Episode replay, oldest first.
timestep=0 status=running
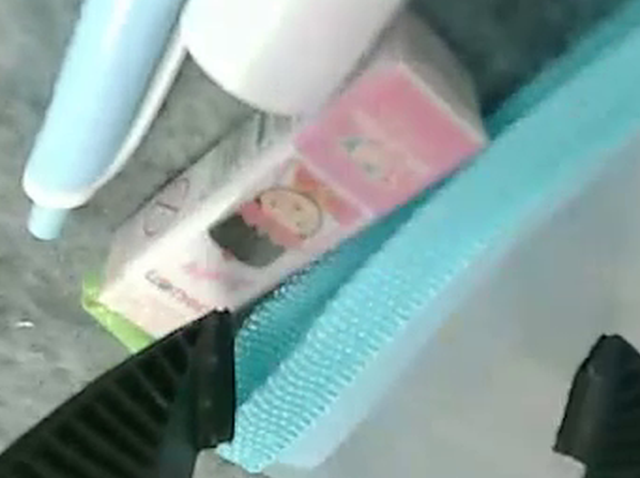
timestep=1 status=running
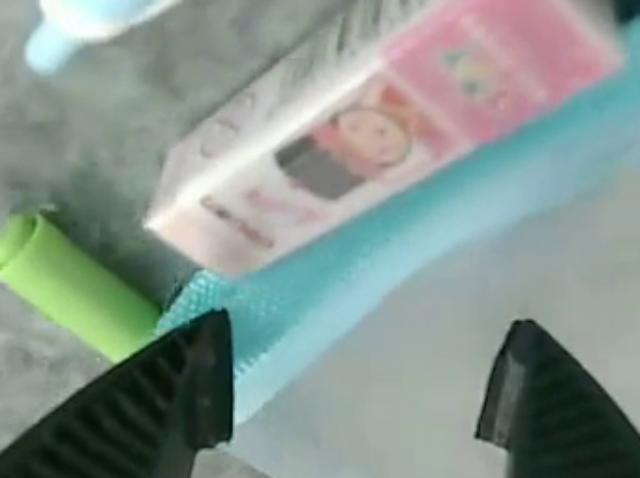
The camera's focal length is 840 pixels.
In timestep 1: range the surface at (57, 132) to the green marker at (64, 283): 2.5 cm.
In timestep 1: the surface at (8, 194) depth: 12.1 cm.
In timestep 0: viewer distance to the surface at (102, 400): 10.8 cm.
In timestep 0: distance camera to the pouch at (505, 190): 10.5 cm.
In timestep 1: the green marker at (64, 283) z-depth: 12.3 cm.
